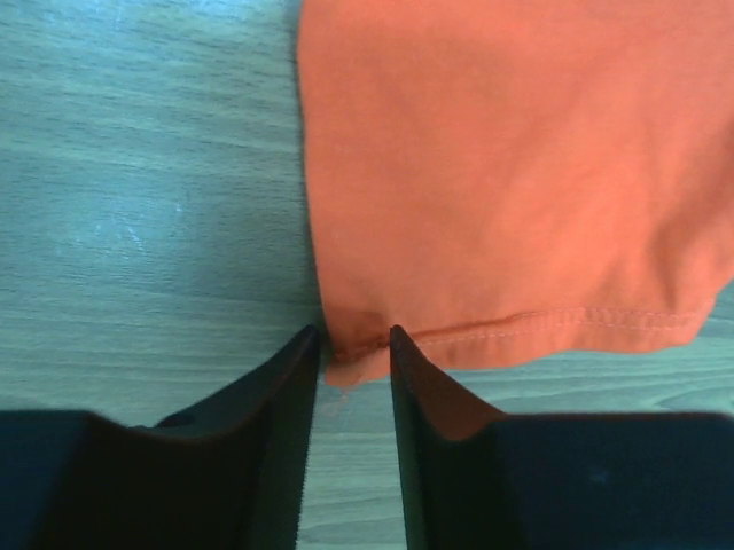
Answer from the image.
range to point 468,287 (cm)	15.6
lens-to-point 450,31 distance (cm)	12.0
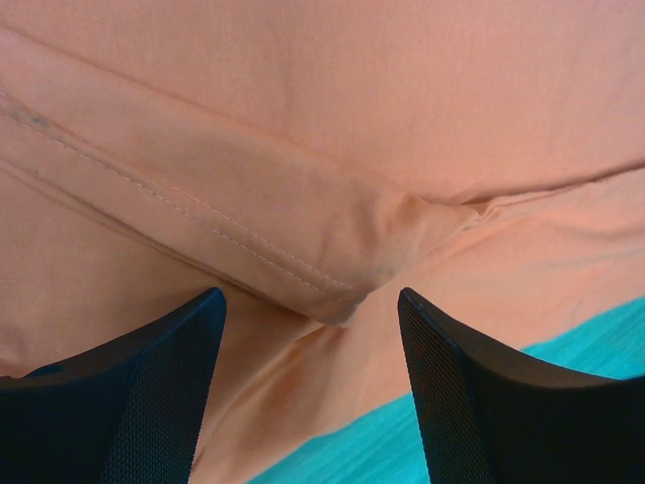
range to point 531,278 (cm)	22.6
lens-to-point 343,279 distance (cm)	16.4
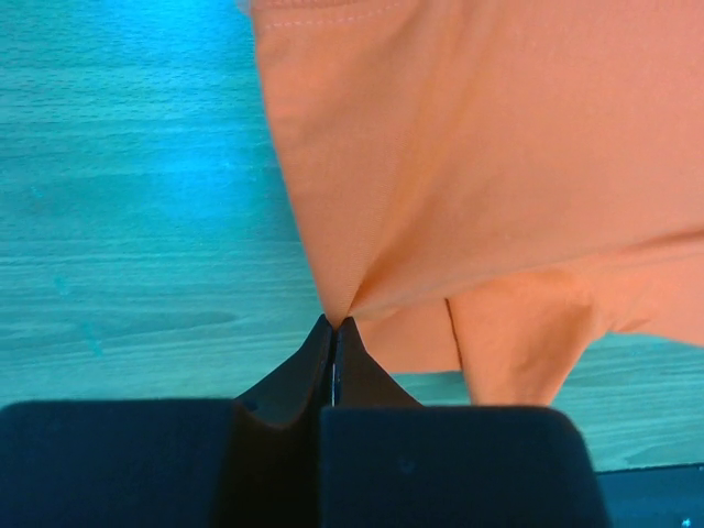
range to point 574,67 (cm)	17.6
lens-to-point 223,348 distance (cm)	24.0
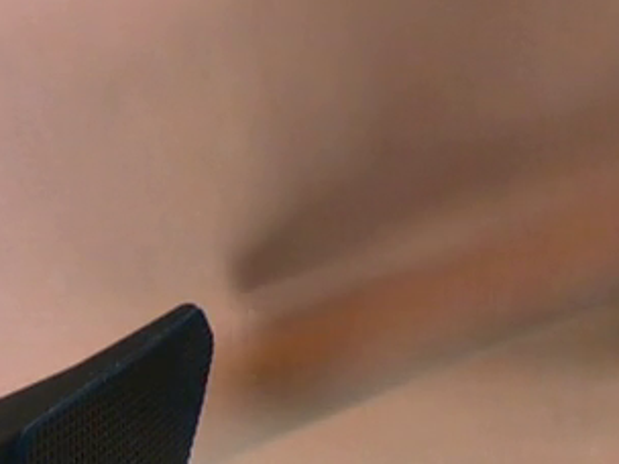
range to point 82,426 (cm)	10.7
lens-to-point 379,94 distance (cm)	13.4
